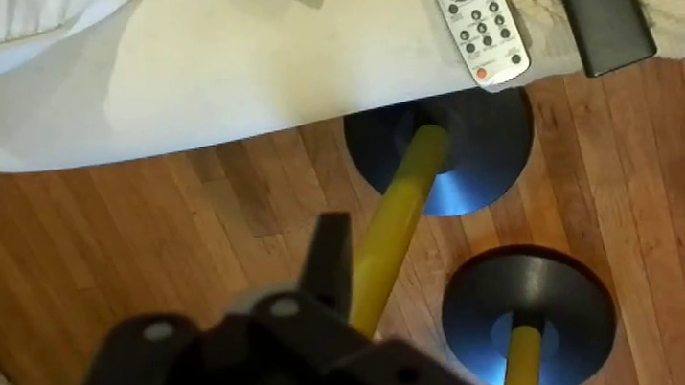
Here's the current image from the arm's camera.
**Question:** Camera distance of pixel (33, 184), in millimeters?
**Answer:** 1618 millimeters from the camera.

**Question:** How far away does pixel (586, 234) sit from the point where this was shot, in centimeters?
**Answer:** Depth: 129.8 centimeters.

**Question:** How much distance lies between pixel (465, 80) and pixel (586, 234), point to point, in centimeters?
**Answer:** About 81.7 centimeters, straight-line.

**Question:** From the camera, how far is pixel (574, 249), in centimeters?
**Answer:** About 132.2 centimeters from the camera.

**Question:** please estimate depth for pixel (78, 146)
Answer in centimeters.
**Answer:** Around 69.8 centimeters.

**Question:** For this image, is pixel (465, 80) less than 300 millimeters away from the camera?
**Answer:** No.

